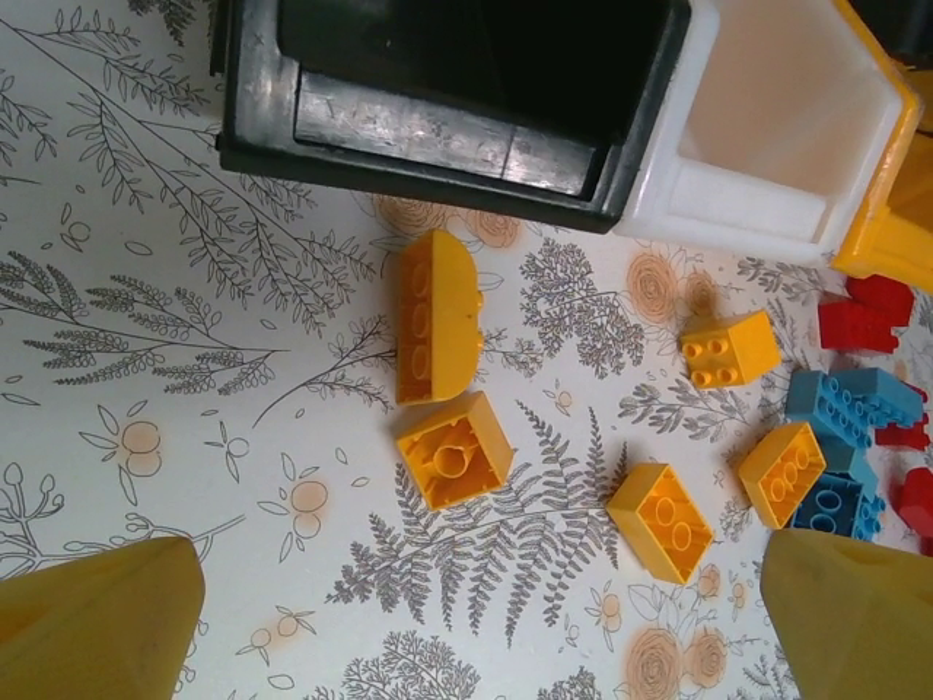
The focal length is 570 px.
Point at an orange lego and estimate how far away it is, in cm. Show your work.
Location: (652, 509)
Edges: (629, 474), (693, 570)
Apparent size = sqrt((693 - 629)^2 + (570 - 474)^2) = 115 px
Actual size ≈ 5.3 cm
Distance from the camera = focal length * actual size / apparent size = 570 * 5.3 / 115 = 26.3 cm
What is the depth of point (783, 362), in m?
0.371
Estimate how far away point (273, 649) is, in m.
0.190
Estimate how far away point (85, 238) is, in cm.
17.8
